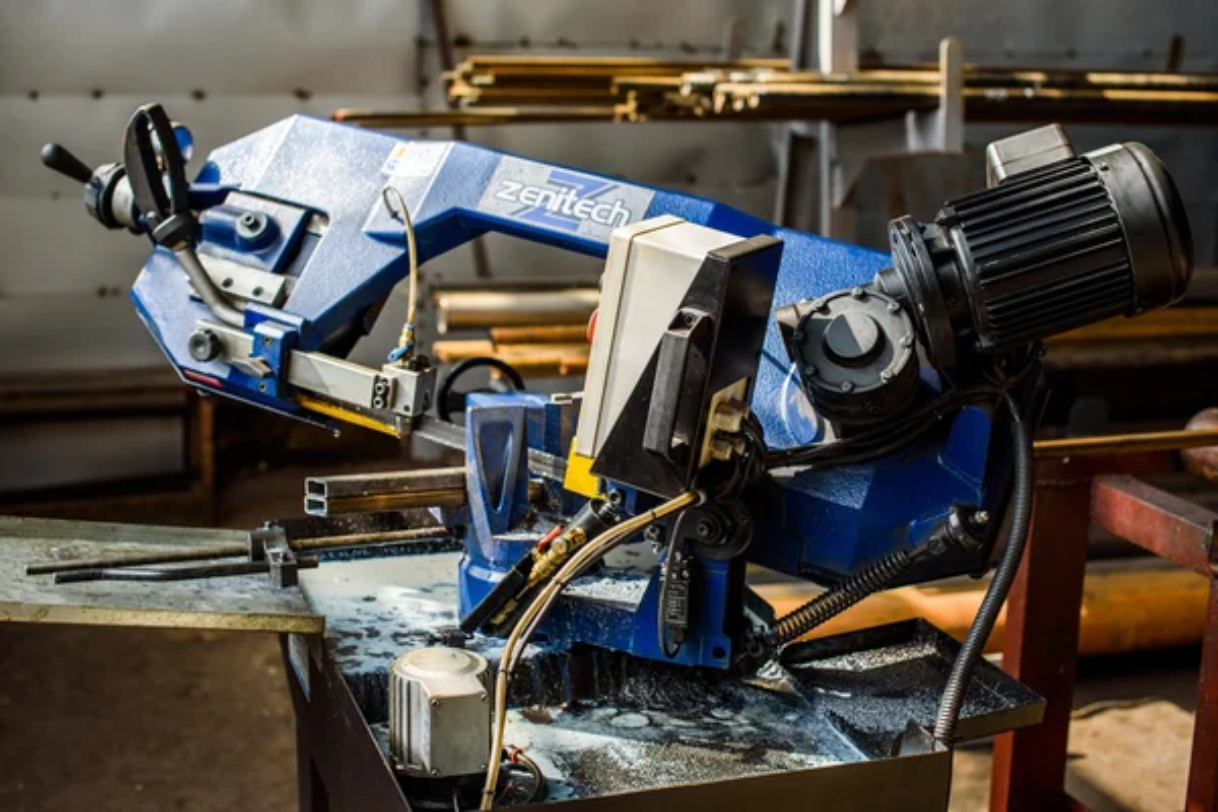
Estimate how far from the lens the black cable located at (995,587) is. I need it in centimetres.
197.2 cm

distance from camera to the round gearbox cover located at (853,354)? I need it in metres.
1.946 m

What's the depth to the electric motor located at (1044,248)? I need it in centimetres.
189.3 cm

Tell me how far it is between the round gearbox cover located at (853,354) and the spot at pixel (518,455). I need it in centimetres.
38.5 cm

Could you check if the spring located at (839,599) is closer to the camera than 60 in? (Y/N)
N

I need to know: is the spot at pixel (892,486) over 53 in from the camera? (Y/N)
Y

